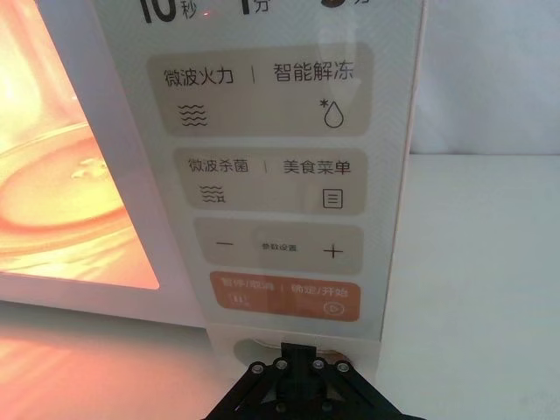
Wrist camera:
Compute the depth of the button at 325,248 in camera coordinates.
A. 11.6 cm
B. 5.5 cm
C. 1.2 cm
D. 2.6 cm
A.
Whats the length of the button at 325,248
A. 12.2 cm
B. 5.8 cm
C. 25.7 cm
B.
